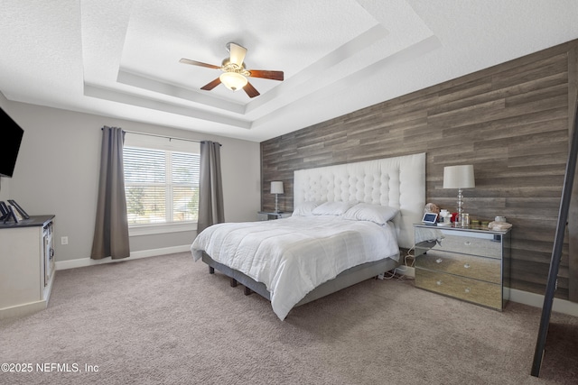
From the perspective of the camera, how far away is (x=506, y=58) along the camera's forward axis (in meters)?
2.50

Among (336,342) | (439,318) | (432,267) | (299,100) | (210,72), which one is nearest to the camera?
(336,342)

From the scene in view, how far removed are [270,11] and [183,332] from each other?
2.82 metres

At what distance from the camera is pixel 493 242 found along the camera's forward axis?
91.4 inches

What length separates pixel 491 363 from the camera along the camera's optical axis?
1588 mm

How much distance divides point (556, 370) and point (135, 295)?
11.7 ft

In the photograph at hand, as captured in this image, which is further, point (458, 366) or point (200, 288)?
point (200, 288)

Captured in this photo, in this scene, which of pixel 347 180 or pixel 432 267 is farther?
pixel 347 180

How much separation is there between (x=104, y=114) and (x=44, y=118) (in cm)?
72

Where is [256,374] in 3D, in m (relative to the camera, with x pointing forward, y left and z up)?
(1.52, 0.20, -1.11)

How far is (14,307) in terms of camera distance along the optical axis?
226 centimetres

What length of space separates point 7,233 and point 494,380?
3.89 m

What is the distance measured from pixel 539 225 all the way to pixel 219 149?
197 inches

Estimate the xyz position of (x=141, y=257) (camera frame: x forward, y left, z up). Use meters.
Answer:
(4.40, 2.61, -1.15)

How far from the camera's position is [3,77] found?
276cm

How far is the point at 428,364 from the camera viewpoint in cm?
159

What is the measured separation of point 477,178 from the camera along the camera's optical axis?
109 inches

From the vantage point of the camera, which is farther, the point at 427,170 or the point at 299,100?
the point at 299,100

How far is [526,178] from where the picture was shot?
2455 millimetres

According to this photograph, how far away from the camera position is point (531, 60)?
95.7 inches

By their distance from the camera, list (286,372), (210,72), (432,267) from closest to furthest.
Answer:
(286,372)
(432,267)
(210,72)

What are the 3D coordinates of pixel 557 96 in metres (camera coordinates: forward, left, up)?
(2.29, -2.47, 0.88)

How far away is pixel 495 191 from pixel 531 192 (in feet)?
0.91
